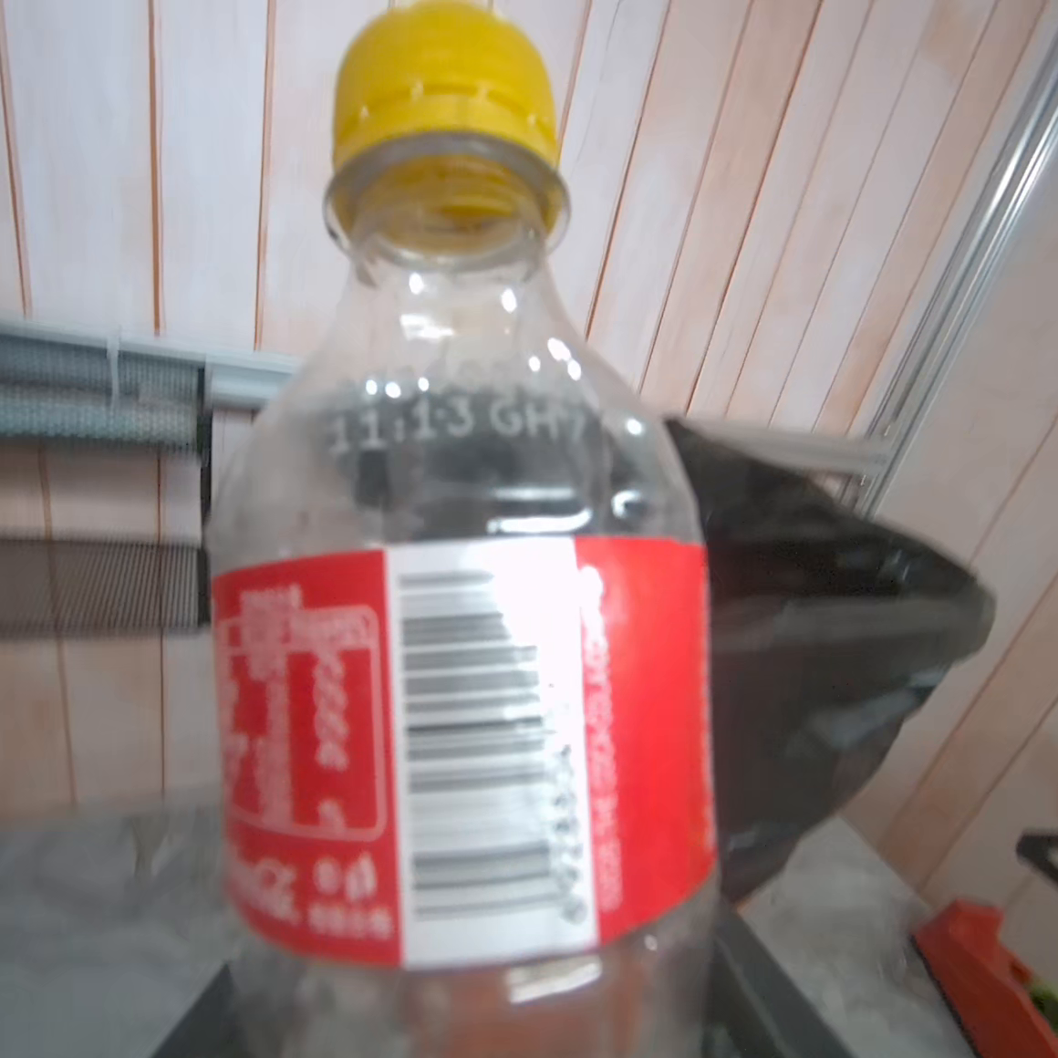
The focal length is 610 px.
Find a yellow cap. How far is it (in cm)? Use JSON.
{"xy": [440, 70], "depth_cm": 7.6}
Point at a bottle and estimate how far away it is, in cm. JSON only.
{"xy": [459, 556], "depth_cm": 6.0}
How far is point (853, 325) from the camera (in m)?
0.670
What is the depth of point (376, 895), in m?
0.058
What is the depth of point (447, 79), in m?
0.076
